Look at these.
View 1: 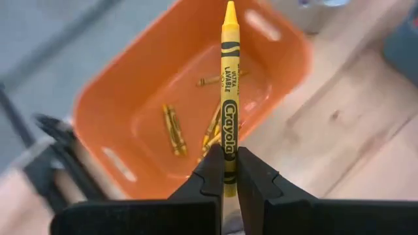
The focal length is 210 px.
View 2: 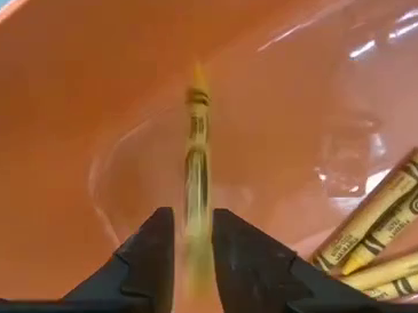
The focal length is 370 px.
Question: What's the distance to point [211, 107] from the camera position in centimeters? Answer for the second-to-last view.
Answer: 36.4 cm.

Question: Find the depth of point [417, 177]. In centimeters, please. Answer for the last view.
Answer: 18.1 cm.

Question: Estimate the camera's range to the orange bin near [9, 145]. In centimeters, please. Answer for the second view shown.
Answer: 13.7 cm.

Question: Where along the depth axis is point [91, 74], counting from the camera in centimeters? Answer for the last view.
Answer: 13.3 cm.

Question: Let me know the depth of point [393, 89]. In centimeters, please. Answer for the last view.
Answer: 18.1 cm.

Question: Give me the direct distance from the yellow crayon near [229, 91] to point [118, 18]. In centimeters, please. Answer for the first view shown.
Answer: 164.1 cm.

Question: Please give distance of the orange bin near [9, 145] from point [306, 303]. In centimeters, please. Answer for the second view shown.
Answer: 12.4 cm.

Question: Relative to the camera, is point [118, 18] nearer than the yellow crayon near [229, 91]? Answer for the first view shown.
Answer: No.

